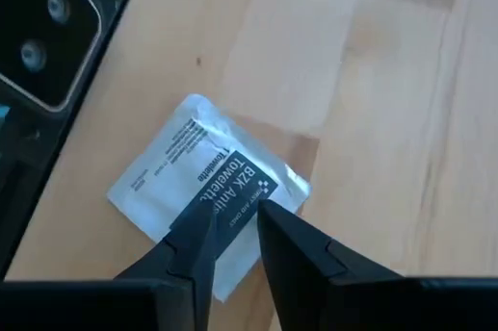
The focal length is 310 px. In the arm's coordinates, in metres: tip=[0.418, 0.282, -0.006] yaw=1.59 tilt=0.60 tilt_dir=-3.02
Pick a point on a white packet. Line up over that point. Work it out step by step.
White packet: at (203, 161)
Where the gripper would land: (241, 211)
Error right in the picture ≈ -0.013 m
Error up in the picture ≈ 0.016 m
Picture right, in the arm's axes = (cos(yaw), sin(yaw)) = (cos(1.59), sin(1.59)) = (-0.019, 1.000)
Picture up, in the arm's axes = (-sin(yaw), cos(yaw)) = (-1.000, -0.019)
Move = error right * picture right + error up * picture up = -0.013 * (-0.019, 1.000) + 0.016 * (-1.000, -0.019) = (-0.016, -0.013) m
New position = tip + move = (0.418, 0.282) + (-0.016, -0.013) = (0.402, 0.269) m
Length of the move = sqrt((-0.016)^2 + (-0.013)^2) = 0.021 m
Lined up before moving (within 0.02 m)? 0.021 >= 0.02, so no
